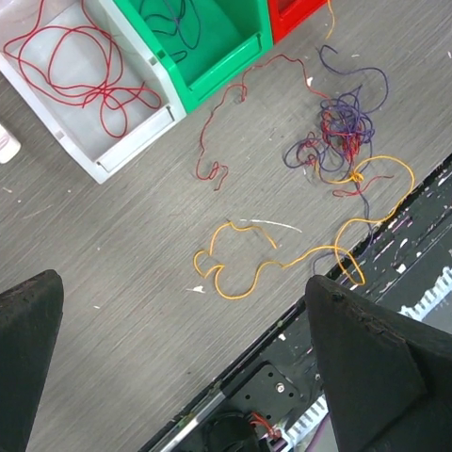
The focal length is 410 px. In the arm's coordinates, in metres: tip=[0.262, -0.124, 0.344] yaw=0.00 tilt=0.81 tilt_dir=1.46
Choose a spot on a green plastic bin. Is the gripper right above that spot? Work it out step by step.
Green plastic bin: at (226, 40)
Where the gripper would land: (154, 223)
Offset right in the image: about 0.082 m
Offset up in the image: about 0.209 m
Image right, in the arm's axes = (cos(yaw), sin(yaw)) = (cos(0.00), sin(0.00)) = (1.000, 0.000)
Image up, in the arm's axes = (-sin(yaw), cos(yaw)) = (0.000, 1.000)
Move = offset right * image right + offset up * image up = 0.082 * (1.000, 0.000) + 0.209 * (0.000, 1.000) = (0.082, 0.209) m
Goal = tip + move = (0.262, -0.124) + (0.082, 0.209) = (0.344, 0.085) m
Distance to move = sqrt(0.082^2 + 0.209^2) = 0.225 m
Lined up (within 0.02 m)? 0.225 >= 0.02, so no
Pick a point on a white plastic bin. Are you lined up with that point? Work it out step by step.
White plastic bin: at (102, 153)
Where the gripper would land: (154, 223)
Offset right in the image: about -0.058 m
Offset up in the image: about 0.080 m
Image right, in the arm's axes = (cos(yaw), sin(yaw)) = (cos(0.00), sin(0.00)) = (1.000, 0.000)
Image up, in the arm's axes = (-sin(yaw), cos(yaw)) = (0.000, 1.000)
Move = offset right * image right + offset up * image up = -0.058 * (1.000, 0.000) + 0.080 * (0.000, 1.000) = (-0.058, 0.080) m
Goal = tip + move = (0.262, -0.124) + (-0.058, 0.080) = (0.204, -0.044) m
Distance to move = sqrt((-0.058)^2 + 0.080^2) = 0.099 m
Lined up (within 0.02 m)? 0.099 >= 0.02, so no
